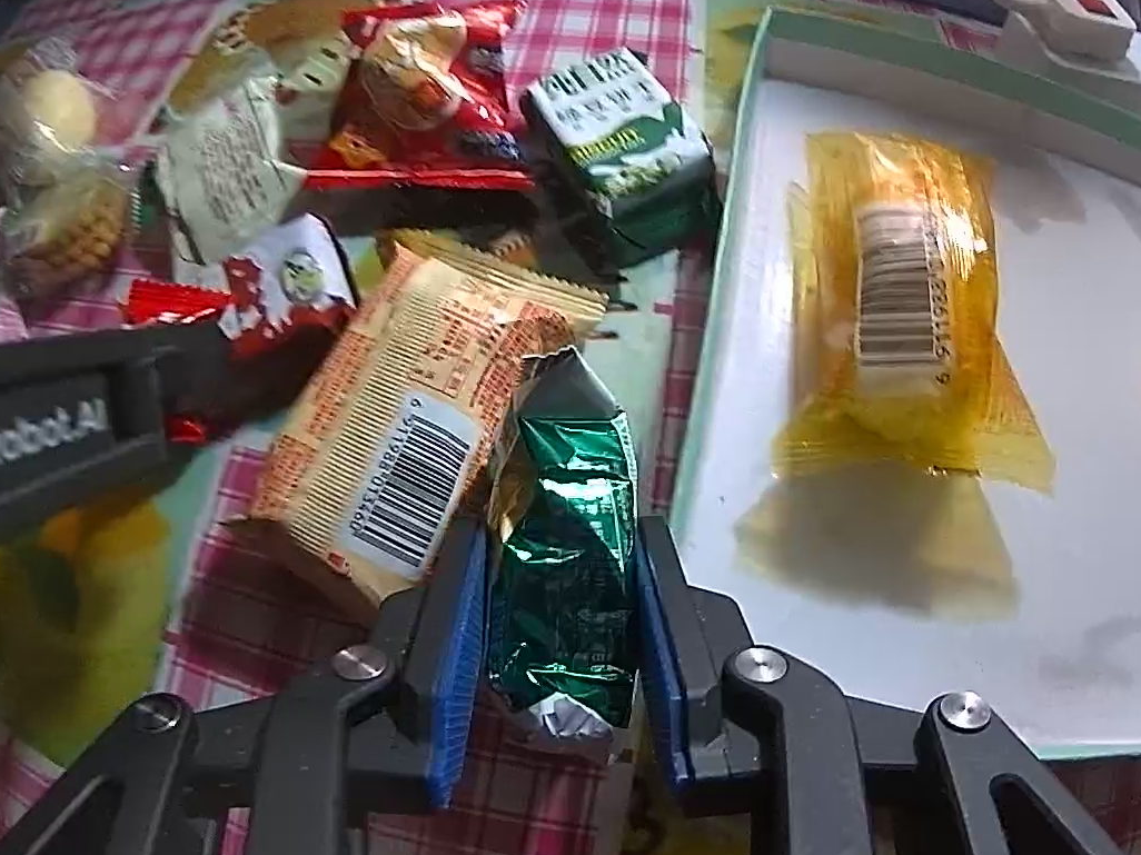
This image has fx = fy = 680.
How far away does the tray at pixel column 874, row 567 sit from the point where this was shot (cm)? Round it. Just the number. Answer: 16
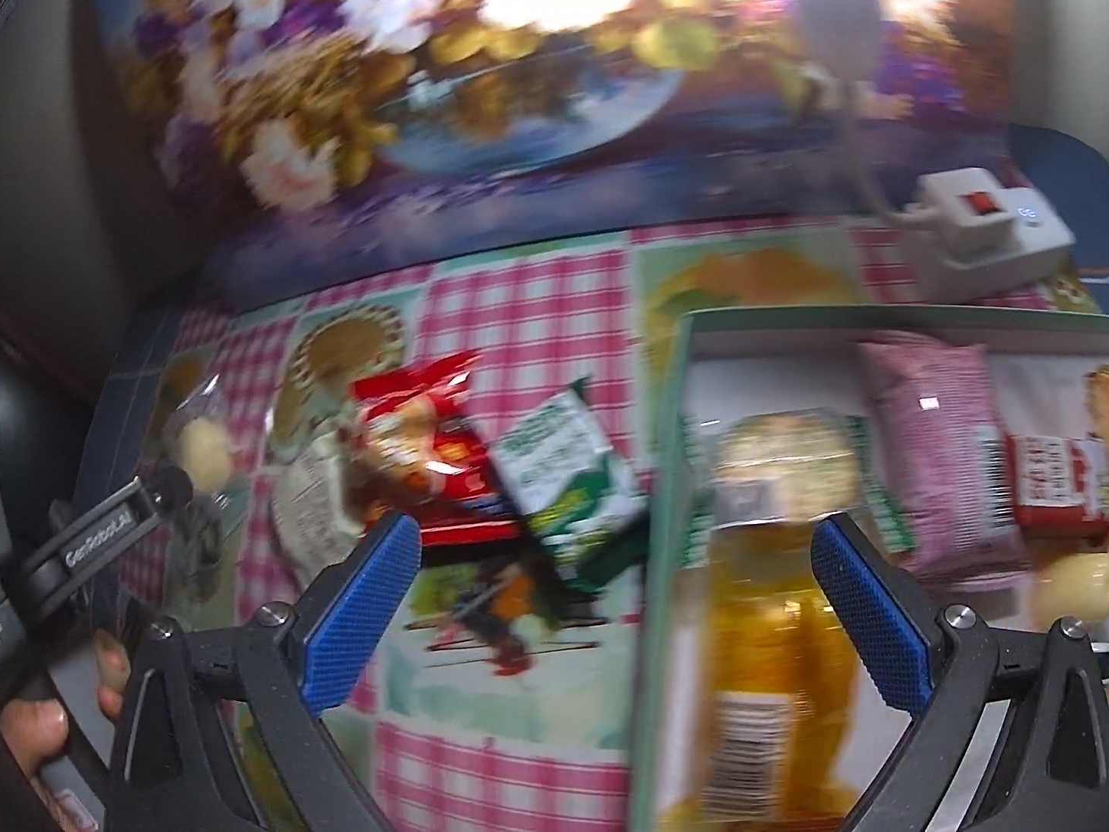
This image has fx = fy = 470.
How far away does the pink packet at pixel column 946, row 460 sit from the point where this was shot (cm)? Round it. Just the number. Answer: 13
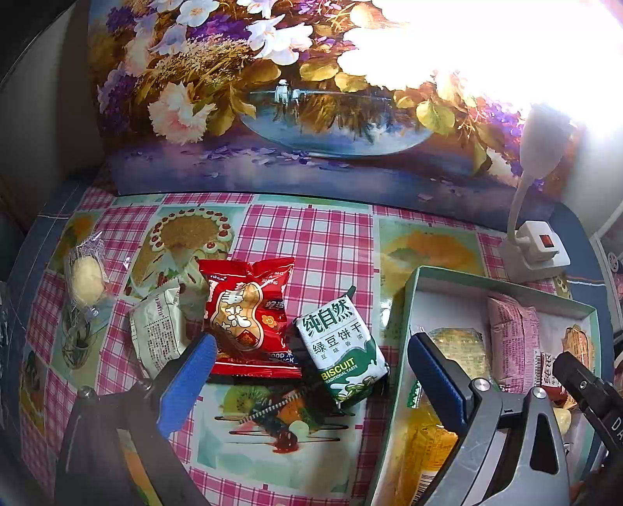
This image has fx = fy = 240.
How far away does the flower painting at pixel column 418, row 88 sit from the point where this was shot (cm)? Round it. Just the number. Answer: 14
